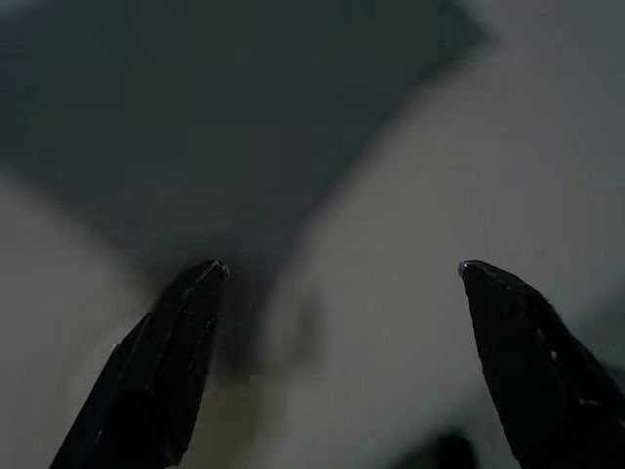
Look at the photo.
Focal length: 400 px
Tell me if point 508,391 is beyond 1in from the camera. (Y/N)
Y.
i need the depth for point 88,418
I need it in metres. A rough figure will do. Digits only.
0.06
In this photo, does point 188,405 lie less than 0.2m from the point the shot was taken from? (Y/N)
Y.
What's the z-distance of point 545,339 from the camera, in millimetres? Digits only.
76
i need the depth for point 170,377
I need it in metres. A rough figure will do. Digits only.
0.07
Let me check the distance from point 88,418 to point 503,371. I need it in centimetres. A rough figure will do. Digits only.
8
